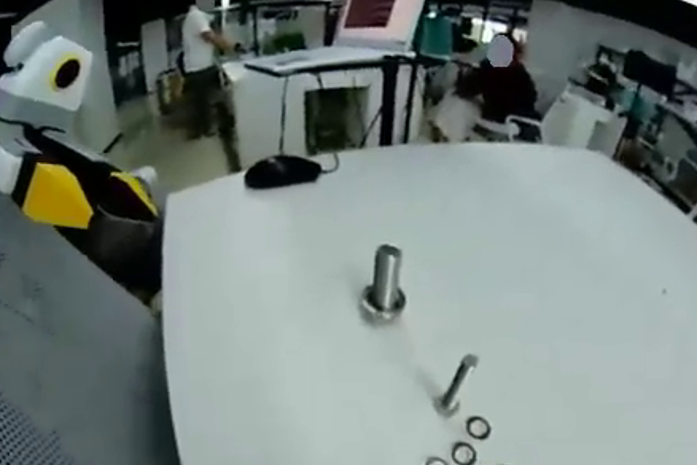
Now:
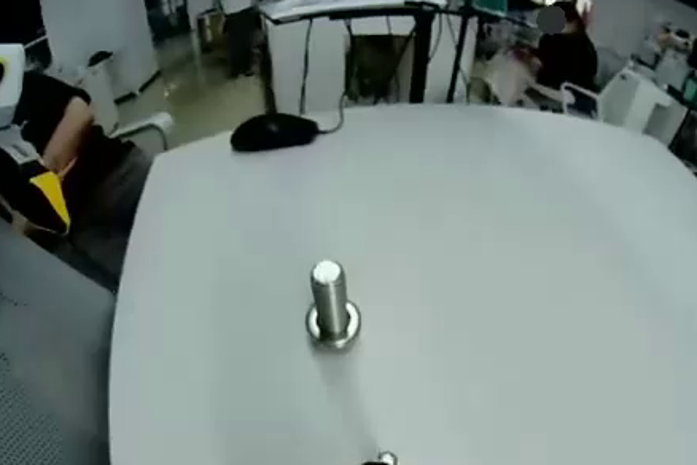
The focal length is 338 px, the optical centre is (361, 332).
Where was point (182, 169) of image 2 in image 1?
[201, 205]
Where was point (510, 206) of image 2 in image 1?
[487, 217]
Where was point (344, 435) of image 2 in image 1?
[408, 384]
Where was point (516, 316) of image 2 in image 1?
[512, 291]
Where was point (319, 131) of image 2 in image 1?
[321, 170]
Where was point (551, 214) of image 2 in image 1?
[520, 220]
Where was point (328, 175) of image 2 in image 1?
[339, 204]
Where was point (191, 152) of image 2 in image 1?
[204, 190]
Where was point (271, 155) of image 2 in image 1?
[283, 191]
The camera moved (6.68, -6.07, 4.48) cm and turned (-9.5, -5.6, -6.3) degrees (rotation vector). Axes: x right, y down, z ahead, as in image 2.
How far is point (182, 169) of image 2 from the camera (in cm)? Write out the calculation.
Same point in image 1: (201, 205)
Lens distortion: too large to triangulate
Estimated depth ≈ 35.4 cm
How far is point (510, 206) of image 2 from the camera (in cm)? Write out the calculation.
Same point in image 1: (487, 217)
Lens distortion: too large to triangulate
Estimated depth ≈ 31.6 cm
